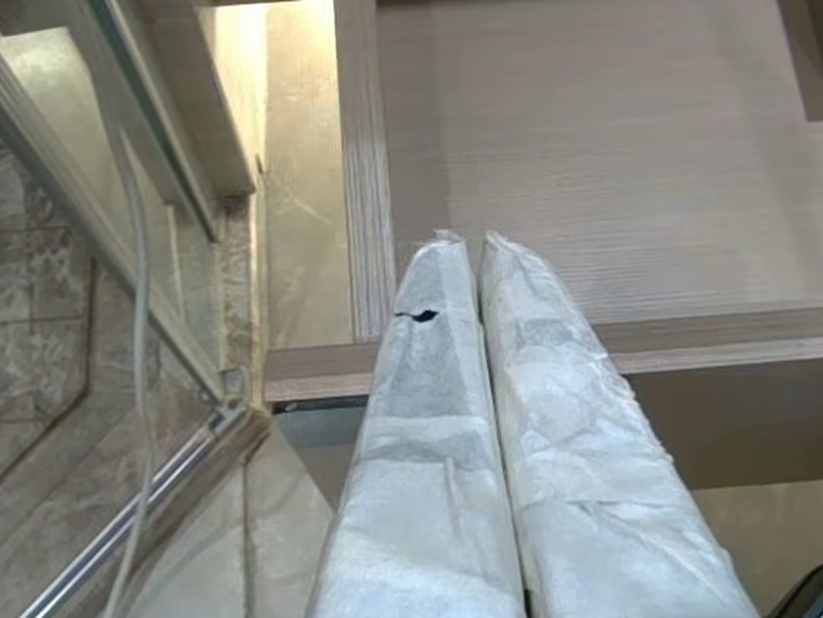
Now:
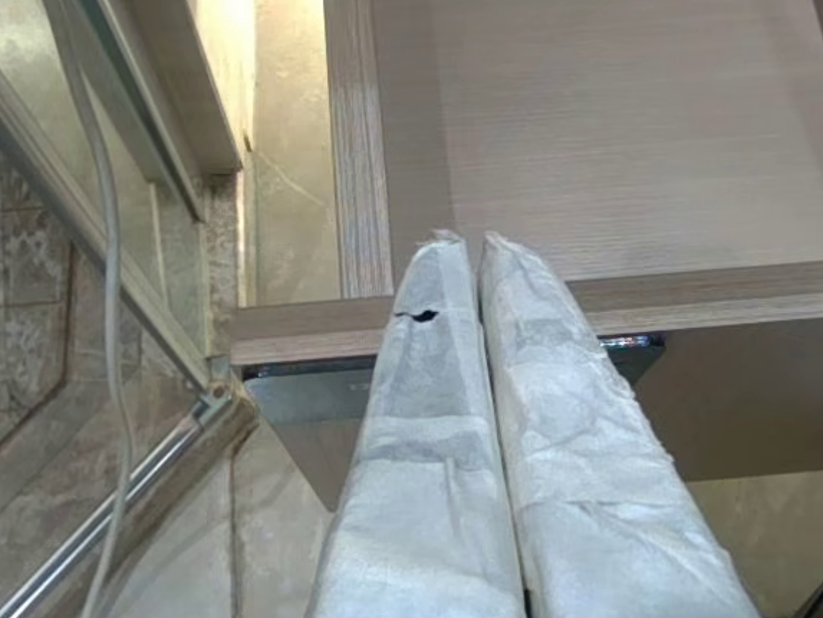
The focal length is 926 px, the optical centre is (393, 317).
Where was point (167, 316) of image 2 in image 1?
[184, 332]
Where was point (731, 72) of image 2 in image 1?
[712, 113]
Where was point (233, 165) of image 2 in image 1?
[246, 188]
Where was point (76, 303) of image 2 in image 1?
[97, 318]
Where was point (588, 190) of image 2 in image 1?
[578, 223]
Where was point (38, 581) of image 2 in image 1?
[63, 581]
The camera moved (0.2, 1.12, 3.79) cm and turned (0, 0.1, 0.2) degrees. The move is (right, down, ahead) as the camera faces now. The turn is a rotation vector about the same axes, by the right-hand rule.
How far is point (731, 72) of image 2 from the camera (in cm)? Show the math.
In image 1: (712, 113)
Lens distortion: small
Without the rotation = (712, 113) rotated by (0, -0.1, -0.2) degrees = (709, 112)
Parallax in y = 112 - 72 = 40 px
Pixels from centre = 112 - 317 = -205 px
Depth = (focal length * move down - pixels from centre * move ahead) / parallax = (926 * 1.12 - (-205) * 3.79) / 40 = (1037.12 - (-776.95)) / 40 = 1814.07 / 40 = 45.4 cm
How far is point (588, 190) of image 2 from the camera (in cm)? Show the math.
In image 1: (578, 223)
Lens distortion: small
Without the rotation = (578, 223) rotated by (0, -0.1, -0.2) degrees = (576, 222)
Parallax in y = 222 - 190 = 32 px
Pixels from centre = 222 - 317 = -95 px
Depth = (focal length * move down - pixels from centre * move ahead) / parallax = (926 * 1.12 - (-95) * 3.79) / 32 = (1037.12 - (-360.05)) / 32 = 1397.17 / 32 = 43.7 cm
